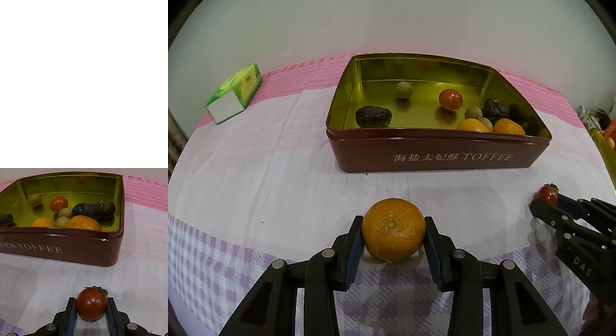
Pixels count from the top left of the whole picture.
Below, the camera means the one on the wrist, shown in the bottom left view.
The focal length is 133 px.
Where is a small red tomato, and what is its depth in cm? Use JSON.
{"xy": [91, 304], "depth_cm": 10.1}
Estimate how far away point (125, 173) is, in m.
0.29
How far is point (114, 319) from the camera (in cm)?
8.3
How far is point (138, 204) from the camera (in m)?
0.22
